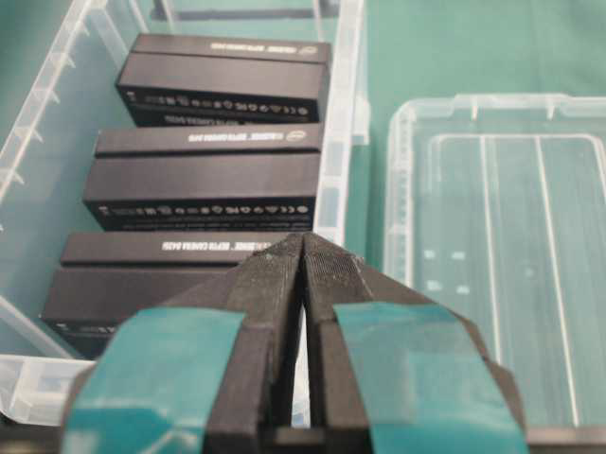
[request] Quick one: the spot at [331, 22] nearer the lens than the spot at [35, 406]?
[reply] no
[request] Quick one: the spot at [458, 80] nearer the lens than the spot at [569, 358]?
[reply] no
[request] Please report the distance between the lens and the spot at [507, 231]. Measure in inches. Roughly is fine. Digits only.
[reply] 18
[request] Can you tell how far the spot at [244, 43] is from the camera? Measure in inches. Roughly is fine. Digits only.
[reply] 17
